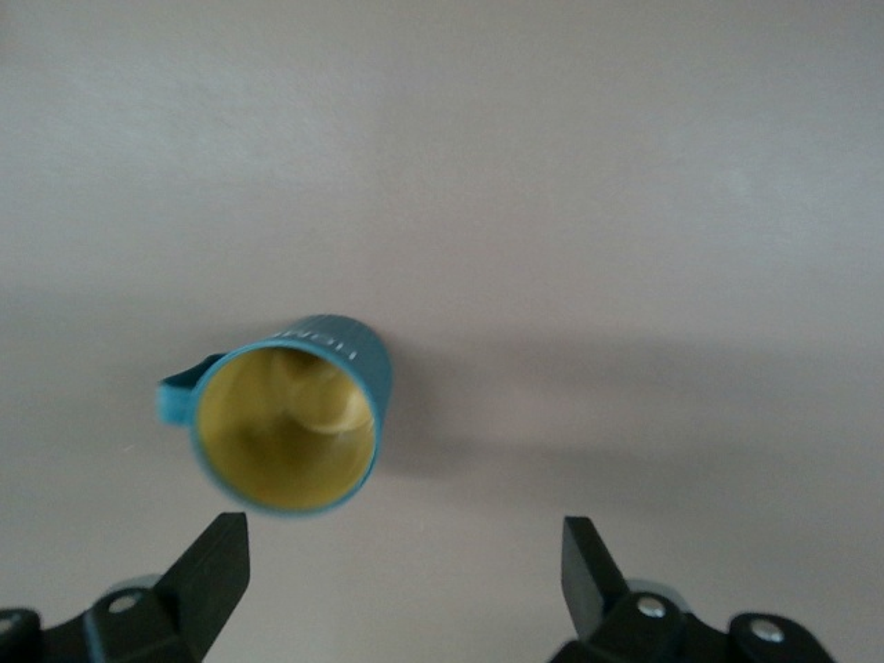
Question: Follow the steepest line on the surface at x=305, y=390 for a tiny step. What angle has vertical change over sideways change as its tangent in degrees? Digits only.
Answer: 3

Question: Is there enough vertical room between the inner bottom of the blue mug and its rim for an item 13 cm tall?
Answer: No

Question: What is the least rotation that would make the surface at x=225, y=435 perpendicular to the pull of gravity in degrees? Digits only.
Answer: 82

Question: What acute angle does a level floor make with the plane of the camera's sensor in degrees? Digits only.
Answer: 11

